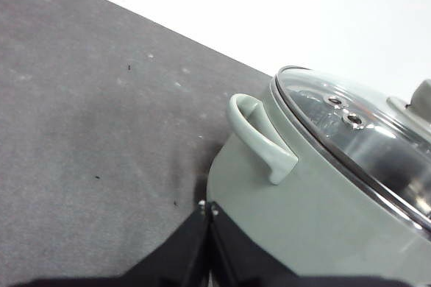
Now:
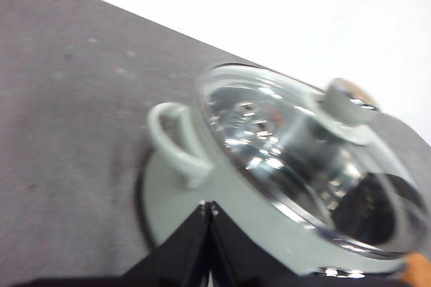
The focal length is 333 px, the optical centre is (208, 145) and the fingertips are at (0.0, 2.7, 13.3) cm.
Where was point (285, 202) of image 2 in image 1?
[388, 197]
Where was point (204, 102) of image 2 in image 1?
[284, 94]
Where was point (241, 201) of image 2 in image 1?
[336, 196]
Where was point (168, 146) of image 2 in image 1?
[252, 131]
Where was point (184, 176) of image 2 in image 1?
[268, 167]
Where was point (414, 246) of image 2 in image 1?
out of view
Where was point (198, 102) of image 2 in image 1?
[277, 94]
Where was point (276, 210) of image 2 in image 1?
[381, 206]
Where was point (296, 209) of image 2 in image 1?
[400, 206]
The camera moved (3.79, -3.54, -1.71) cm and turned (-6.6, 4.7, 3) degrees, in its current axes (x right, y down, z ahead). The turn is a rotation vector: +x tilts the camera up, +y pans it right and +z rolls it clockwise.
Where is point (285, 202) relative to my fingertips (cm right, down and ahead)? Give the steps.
Match in image 1: (388, 197)
Lens distortion: small
Without the rotation = (388, 197) rotated by (6.6, -4.7, -3) degrees = (354, 149)
Shift in x = 354 - 285 = 69 px
Pixels from centre = 354 - 208 = 146 px
Depth = (focal length * move right - pixels from centre * move ahead) / shift = (333 * 3.79 - 146 * (-1.71)) / 69 = (1262.07 - (-249.66)) / 69 = 1511.73 / 69 = 21.9 cm
Right of the camera = (x - centre x) * depth / focal length = (285 - 208) * 21.9 / 333 = 5.1 cm
Down from the camera = (y - centre y) * depth / focal length = (202 - 145) * 21.9 / 333 = 3.7 cm
Offset = (right, down, depth) - fingertips = (5.1, 3.7, 21.9) - (0.0, 2.7, 13.3) = (5.1, 1.0, 8.6) cm
Is that point where the fingertips would close? no
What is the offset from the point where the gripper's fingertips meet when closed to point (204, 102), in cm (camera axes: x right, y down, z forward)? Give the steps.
Match in image 1: (284, 94)
Lens distortion: small
Without the rotation = (284, 94) rotated by (6.6, -4.7, -3) degrees = (253, 52)
Shift in y = 52 - 102 = -50 px
Pixels from centre = 52 - 145 = -93 px
Depth = (focal length * move down - pixels from centre * move ahead) / shift = (333 * (-3.54) - (-93) * (-1.71)) / (-50) = (-1178.82 - 159.03) / (-50) = -1337.85 / (-50) = 26.8 cm
Right of the camera = (x - centre x) * depth / focal length = (204 - 208) * 26.8 / 333 = -0.3 cm
Down from the camera = (y - centre y) * depth / focal length = (102 - 145) * 26.8 / 333 = -3.5 cm
Offset = (right, down, depth) - fingertips = (-0.3, -3.5, 26.8) - (0.0, 2.7, 13.3) = (-0.3, -6.2, 13.5) cm
Is that point where the fingertips would close? no
